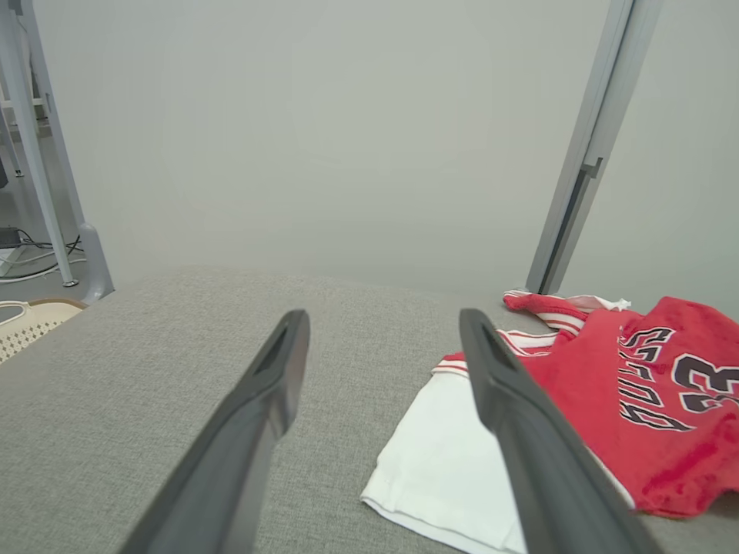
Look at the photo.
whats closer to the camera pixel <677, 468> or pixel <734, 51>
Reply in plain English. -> Pixel <677, 468> is nearer.
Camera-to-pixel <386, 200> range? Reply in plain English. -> Estimated at 708 millimeters.
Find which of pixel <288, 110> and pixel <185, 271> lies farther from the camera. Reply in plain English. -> Probably pixel <288, 110>.
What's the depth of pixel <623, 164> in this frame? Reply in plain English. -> I'd say 608 millimeters.
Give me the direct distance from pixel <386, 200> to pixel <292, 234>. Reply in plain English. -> ~202 millimeters
